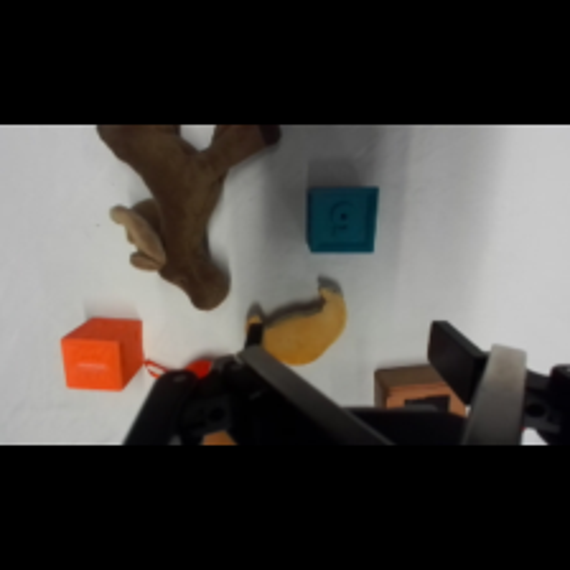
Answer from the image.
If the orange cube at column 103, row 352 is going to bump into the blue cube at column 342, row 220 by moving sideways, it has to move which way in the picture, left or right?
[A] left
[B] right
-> [B]
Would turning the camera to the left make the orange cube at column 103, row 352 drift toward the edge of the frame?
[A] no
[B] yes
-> [A]
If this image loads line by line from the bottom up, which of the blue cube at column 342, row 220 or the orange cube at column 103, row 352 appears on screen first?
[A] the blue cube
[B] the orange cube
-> [B]
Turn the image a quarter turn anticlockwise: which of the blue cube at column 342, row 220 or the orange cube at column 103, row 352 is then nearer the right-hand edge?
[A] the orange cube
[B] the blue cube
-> [A]
